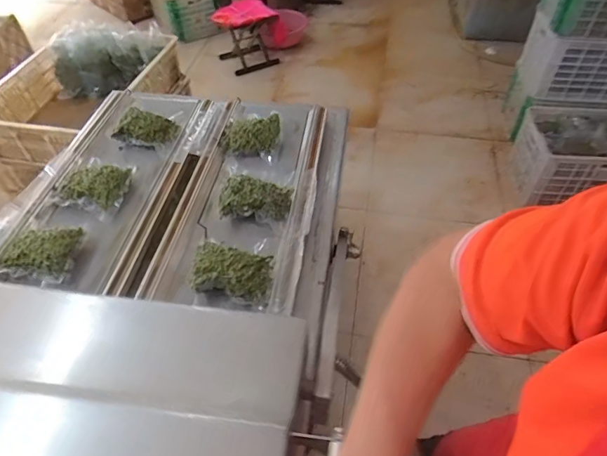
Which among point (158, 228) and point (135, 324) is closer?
point (135, 324)

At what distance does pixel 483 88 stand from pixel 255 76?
1.338m

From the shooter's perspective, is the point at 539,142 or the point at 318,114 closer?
the point at 318,114

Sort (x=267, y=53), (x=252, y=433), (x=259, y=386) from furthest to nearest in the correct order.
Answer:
(x=267, y=53) > (x=259, y=386) > (x=252, y=433)

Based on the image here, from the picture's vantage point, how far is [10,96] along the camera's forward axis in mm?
1453

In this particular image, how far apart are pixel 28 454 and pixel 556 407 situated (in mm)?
463

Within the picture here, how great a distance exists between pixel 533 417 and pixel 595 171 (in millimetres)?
1753

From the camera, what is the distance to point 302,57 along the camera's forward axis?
106.57 inches

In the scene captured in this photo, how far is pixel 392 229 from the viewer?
1.816 meters

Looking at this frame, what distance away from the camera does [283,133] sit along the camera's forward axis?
0.934 m

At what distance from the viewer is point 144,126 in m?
0.953

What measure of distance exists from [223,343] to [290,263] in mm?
247

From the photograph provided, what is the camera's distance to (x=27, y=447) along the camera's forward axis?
0.431 metres

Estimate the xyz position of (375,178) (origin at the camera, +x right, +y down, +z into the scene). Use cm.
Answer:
(33.3, -22.6, 197.7)

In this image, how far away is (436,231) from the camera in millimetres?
1858

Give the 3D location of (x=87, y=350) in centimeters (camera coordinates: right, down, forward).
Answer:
(-25.4, 14.4, 51.9)

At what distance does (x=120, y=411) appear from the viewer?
0.450 metres

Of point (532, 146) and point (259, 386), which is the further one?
point (532, 146)

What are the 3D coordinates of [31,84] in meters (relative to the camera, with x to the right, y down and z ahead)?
(-0.949, -0.502, 1.536)

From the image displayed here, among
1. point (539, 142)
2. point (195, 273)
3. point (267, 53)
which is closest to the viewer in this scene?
point (195, 273)

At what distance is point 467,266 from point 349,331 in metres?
1.220

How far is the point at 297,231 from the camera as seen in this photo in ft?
2.522

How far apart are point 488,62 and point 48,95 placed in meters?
2.278
